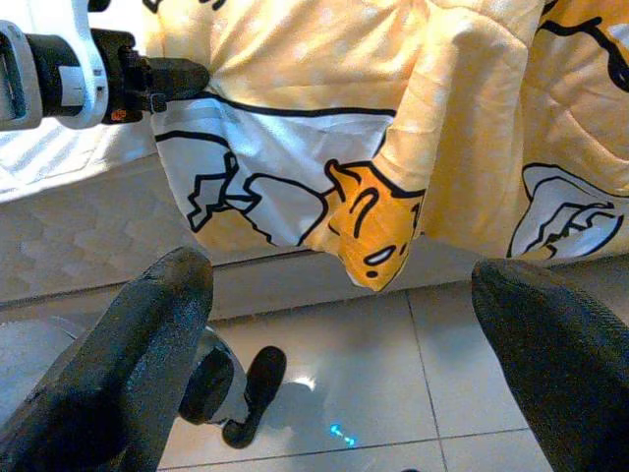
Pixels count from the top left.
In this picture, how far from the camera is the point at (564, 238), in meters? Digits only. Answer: 0.442
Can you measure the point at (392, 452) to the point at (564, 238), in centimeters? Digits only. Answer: 44.3
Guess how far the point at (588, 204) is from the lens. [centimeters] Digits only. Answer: 39.9
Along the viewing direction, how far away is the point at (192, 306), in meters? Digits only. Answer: 0.085
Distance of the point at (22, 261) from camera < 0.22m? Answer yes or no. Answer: no
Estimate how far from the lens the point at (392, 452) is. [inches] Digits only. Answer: 25.9
